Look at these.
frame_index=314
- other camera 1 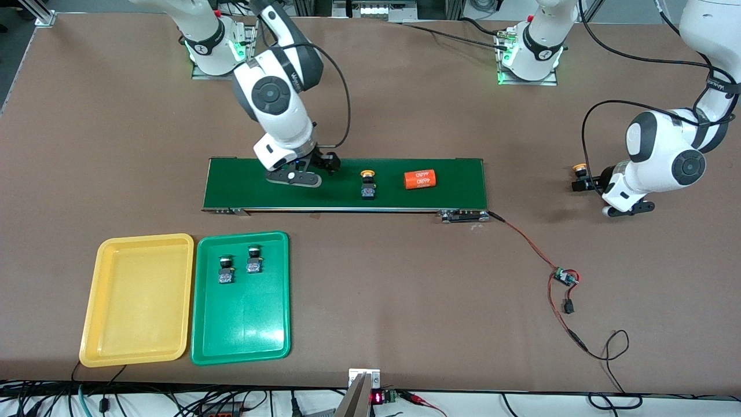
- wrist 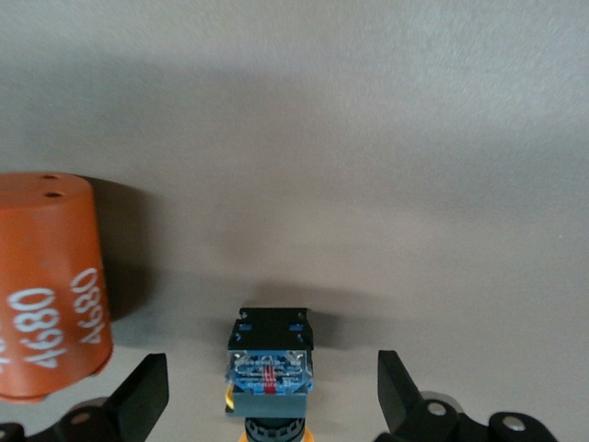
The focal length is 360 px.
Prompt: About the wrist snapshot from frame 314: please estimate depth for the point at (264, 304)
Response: roughly 16.7 centimetres

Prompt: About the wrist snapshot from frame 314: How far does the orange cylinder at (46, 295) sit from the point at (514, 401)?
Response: roughly 22.4 centimetres

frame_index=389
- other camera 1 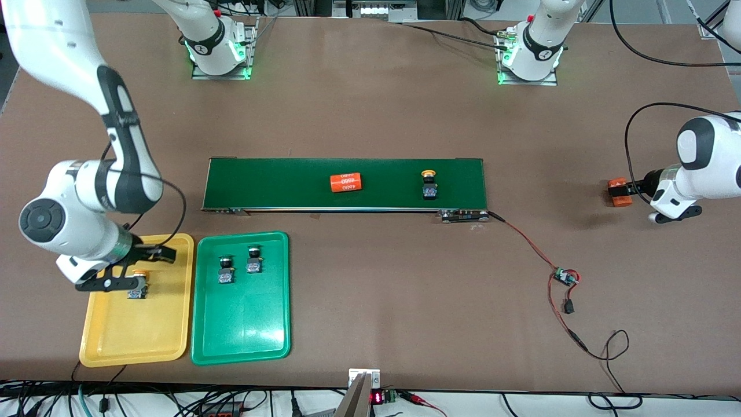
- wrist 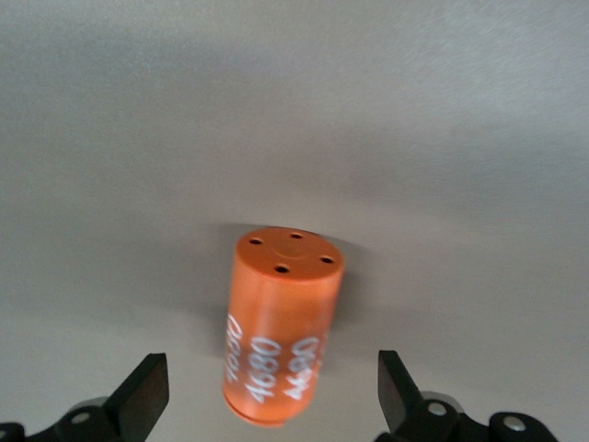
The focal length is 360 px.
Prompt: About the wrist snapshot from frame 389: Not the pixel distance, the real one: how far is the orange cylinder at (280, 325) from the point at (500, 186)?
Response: roughly 11.1 centimetres

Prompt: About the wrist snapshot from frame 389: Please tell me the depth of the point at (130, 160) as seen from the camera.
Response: roughly 15.2 centimetres

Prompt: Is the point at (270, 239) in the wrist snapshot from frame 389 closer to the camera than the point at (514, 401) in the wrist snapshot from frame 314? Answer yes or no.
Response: yes

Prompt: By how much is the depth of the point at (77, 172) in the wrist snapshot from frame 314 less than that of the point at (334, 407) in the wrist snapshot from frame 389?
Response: 7.0 centimetres

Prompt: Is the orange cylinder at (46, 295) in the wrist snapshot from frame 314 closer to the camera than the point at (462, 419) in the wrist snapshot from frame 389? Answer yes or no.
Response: no

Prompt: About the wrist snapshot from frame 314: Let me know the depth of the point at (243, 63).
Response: roughly 12.6 centimetres

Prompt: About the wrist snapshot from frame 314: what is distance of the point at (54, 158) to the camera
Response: roughly 14.2 centimetres

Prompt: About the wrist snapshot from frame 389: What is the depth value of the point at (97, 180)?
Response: roughly 15.5 centimetres

